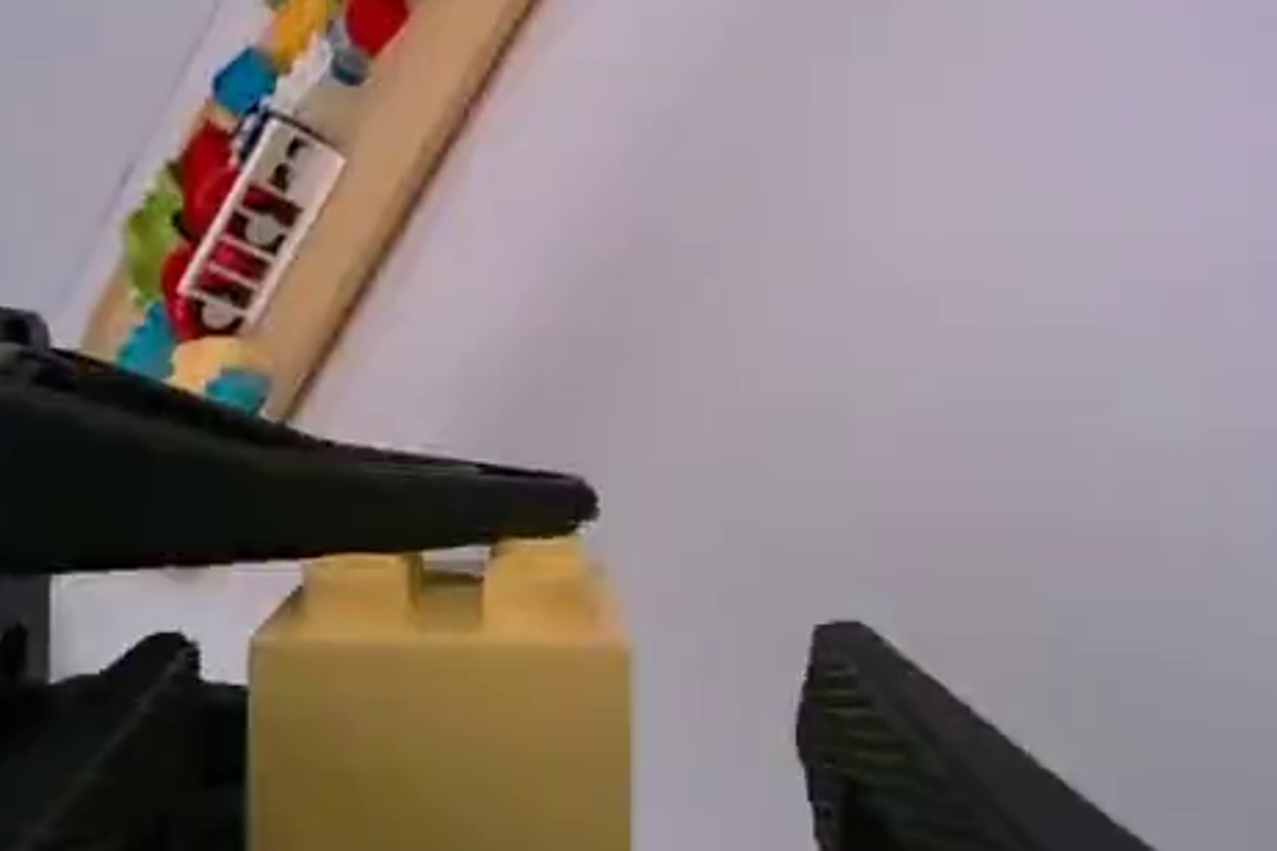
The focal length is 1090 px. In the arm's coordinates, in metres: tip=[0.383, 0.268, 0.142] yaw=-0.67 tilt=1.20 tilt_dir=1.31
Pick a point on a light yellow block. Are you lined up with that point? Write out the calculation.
Light yellow block: at (438, 711)
Where the gripper would land if lowered straight down: (508, 691)
Offset right in the picture ~ 0.006 m (as if seen from straight overhead; perspective puts the point's pixel left of the landing spot)
Offset up in the picture ~ -0.004 m
Picture right, in the arm's axes = (cos(yaw), sin(yaw)) = (cos(-0.67), sin(-0.67)) = (0.784, -0.621)
Picture up, in the arm's axes = (-sin(yaw), cos(yaw)) = (0.621, 0.784)
Move = offset right * picture right + offset up * picture up = 0.006 * (0.784, -0.621) + (-0.004) * (0.621, 0.784) = (0.002, -0.007) m
Goal = tip + move = (0.383, 0.268) + (0.002, -0.007) = (0.385, 0.261) m
Length of the move = sqrt(0.002**2 + (-0.007)**2) = 0.007 m
Lined up (within 0.02 m)? 0.007 < 0.02, so yes
